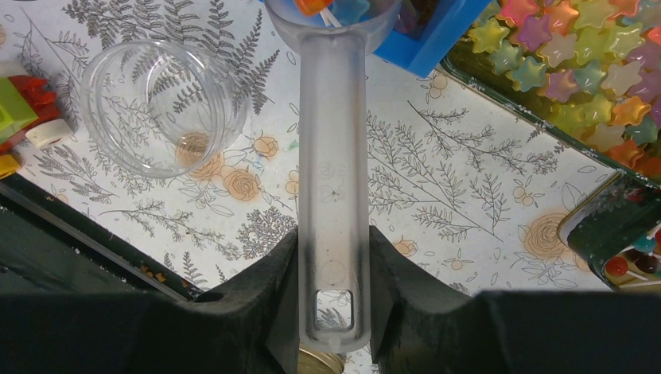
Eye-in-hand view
Input: Is the surface at (414, 246) nearer the camera than the surface at (267, 333) is?
(A) No
(B) Yes
Output: (A) No
Input: Depth of the surface at (565, 251) from the viewer?
(A) 557 millimeters
(B) 274 millimeters
(C) 1130 millimeters
(D) 2295 millimeters
Output: (B) 274 millimeters
Input: Is the surface at (337, 122) in excess of 50 millimeters from the lens?
(A) Yes
(B) No
Output: (A) Yes
Input: What's the as-the-crow-flies distance from the surface at (229, 210) to the surface at (565, 251)?
(A) 577 millimeters
(B) 1191 millimeters
(C) 135 millimeters
(D) 279 millimeters
Output: (D) 279 millimeters
Input: Say the depth of the surface at (24, 258).
(A) 156 millimeters
(B) 330 millimeters
Output: (B) 330 millimeters
